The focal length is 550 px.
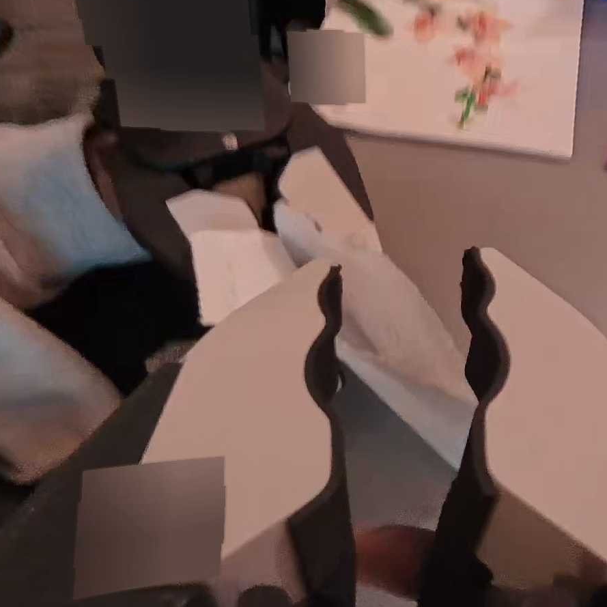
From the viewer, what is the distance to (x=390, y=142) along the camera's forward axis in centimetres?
32.1

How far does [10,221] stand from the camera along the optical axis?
30.2cm

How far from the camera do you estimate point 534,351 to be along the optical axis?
0.292ft

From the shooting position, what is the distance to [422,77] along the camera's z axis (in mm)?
346

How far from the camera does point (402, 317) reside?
162mm

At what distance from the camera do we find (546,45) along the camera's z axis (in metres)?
0.344

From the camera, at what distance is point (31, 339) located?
0.906ft

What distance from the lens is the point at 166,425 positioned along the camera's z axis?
0.086m

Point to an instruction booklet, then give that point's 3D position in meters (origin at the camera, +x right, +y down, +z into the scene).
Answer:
(466, 56), at (0.112, -0.165, 0.352)
